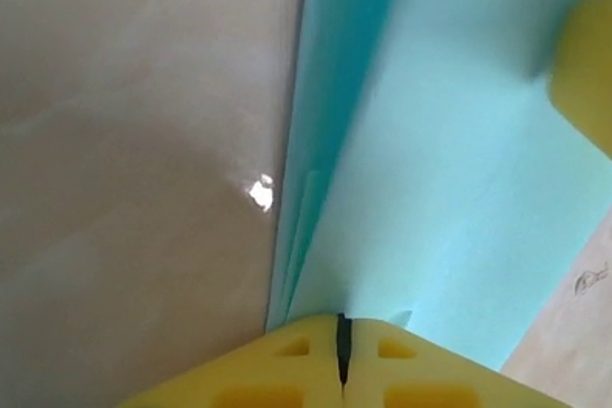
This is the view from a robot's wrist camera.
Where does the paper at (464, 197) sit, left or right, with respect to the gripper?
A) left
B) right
B) right
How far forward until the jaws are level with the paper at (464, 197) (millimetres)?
18 mm.
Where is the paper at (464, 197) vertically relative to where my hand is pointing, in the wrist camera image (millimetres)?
17 mm up.
